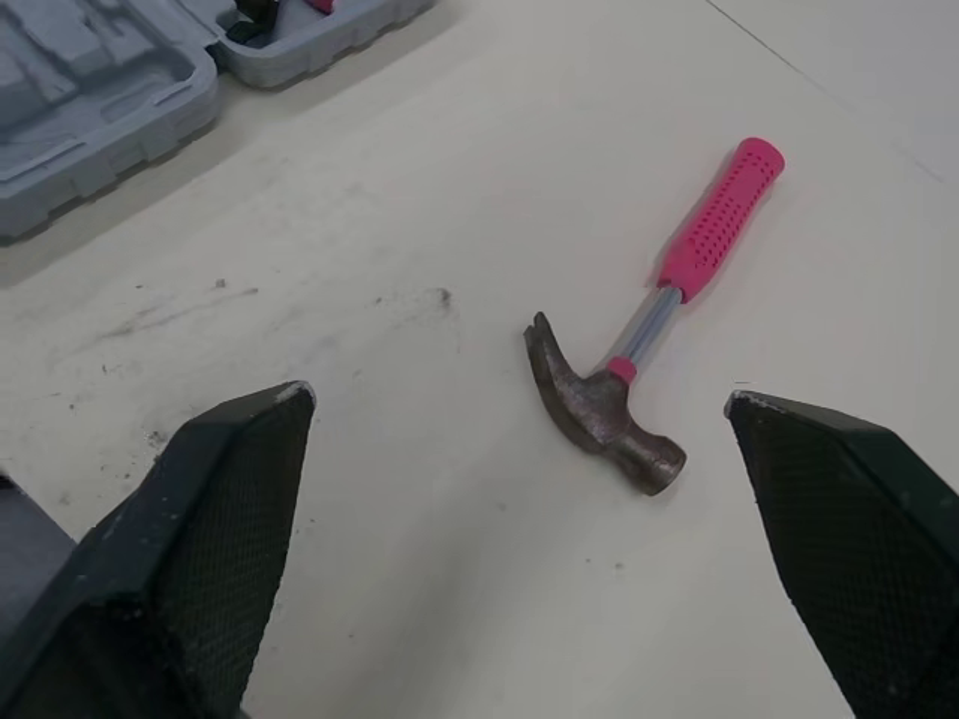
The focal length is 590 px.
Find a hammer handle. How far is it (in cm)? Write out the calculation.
Pixel: (711, 232)
Endpoints: (699, 206), (741, 232)
Apparent size = √((741 − 699)² + (232 − 206)²) = 49 px
True size ≈ 2.1 cm
Depth = focal length × true size ÷ apparent size = 590 × 2.1 ÷ 49 = 25.3 cm
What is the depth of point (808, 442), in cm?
7.8
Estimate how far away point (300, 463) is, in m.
0.095
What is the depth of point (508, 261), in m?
0.230
